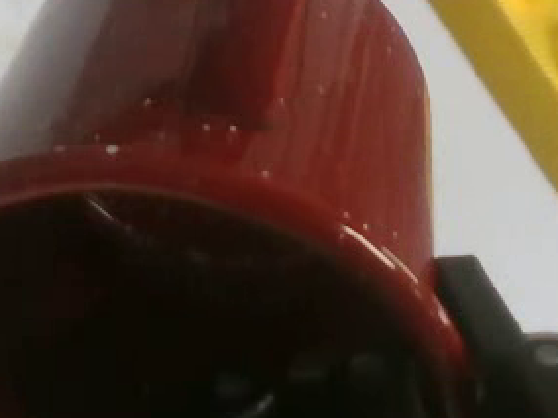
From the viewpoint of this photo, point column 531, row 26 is 91.5 cm away.
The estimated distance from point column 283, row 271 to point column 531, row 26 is 73.0 cm.
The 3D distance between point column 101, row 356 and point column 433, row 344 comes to 8.4 cm.
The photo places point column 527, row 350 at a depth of 14.3 cm.
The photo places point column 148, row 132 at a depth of 14.3 cm.
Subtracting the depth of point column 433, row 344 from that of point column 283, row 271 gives 7.8 cm.
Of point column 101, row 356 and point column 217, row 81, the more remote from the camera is point column 101, row 356.
